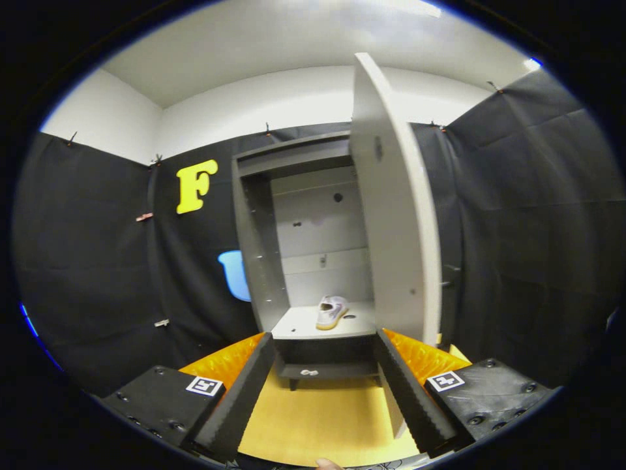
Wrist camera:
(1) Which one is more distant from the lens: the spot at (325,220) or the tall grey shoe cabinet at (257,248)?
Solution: the spot at (325,220)
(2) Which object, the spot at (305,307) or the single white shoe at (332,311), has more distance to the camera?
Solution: the spot at (305,307)
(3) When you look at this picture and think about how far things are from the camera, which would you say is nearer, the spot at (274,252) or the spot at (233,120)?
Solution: the spot at (274,252)
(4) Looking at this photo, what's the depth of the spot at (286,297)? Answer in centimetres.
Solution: 80.8 centimetres
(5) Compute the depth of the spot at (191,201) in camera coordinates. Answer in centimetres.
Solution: 100.9 centimetres
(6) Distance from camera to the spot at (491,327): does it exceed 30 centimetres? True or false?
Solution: true
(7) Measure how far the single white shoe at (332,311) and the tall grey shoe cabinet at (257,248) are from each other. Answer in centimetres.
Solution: 32.7 centimetres
